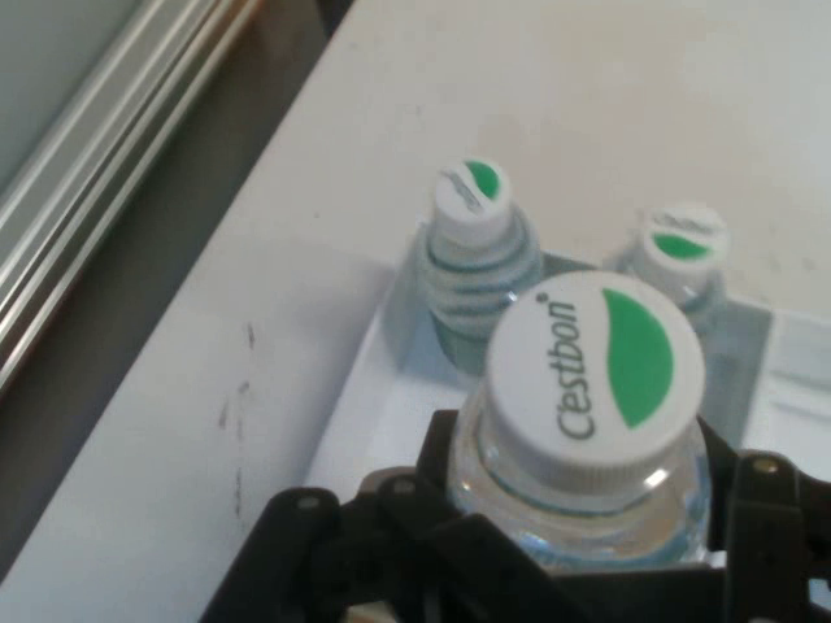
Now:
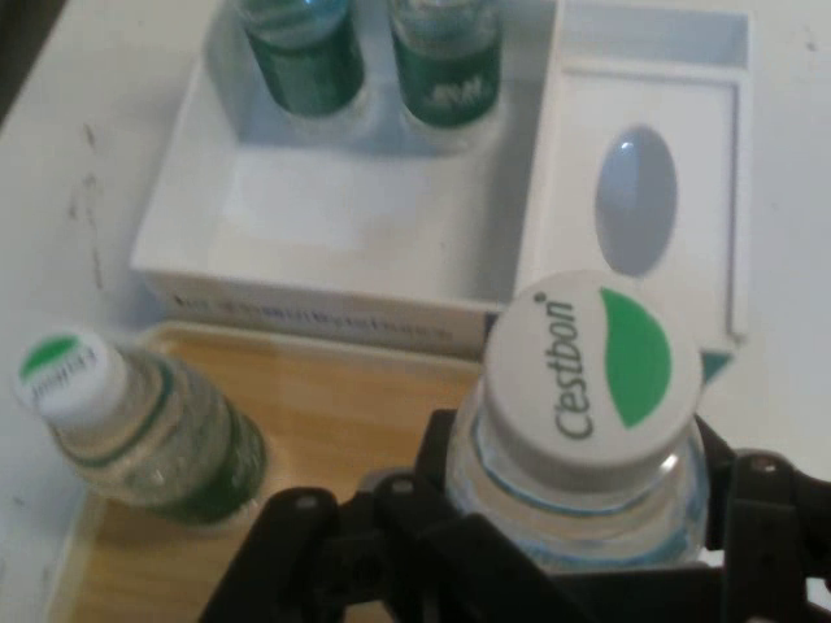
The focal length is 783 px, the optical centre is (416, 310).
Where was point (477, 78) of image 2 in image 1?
hidden
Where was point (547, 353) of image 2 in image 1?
moved
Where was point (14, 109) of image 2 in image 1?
[182, 294]
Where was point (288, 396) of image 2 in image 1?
out of view
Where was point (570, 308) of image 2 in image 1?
moved
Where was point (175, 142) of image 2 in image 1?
[339, 412]
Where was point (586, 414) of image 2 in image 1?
moved
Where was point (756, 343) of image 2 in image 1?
out of view
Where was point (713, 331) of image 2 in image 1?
out of view
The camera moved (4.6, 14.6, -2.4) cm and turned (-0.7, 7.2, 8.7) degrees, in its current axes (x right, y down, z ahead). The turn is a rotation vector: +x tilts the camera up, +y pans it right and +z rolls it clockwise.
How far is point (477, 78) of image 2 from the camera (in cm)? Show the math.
In image 1: hidden, so can't triangulate
Depth ≈ 43.2 cm
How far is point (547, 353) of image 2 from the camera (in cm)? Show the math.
In image 1: it moved, so can't triangulate
Depth ≈ 13.0 cm
